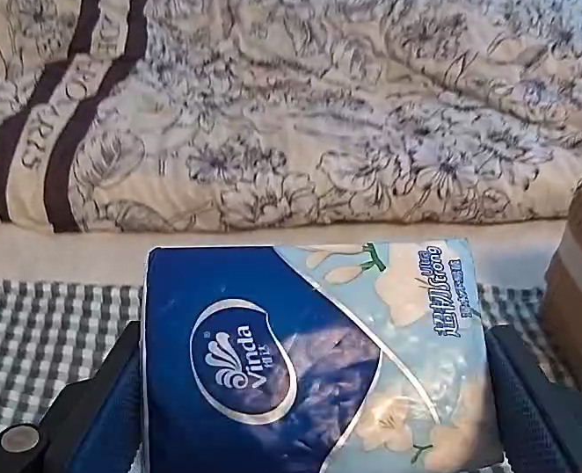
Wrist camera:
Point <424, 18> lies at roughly 82.7 cm from the camera.
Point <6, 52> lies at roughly 75.1 cm from the camera.
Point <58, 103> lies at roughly 69.9 cm from the camera.
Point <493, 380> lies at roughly 10.2 cm from the camera.
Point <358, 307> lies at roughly 10.8 cm from the camera.
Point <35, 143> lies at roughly 62.7 cm from the camera.
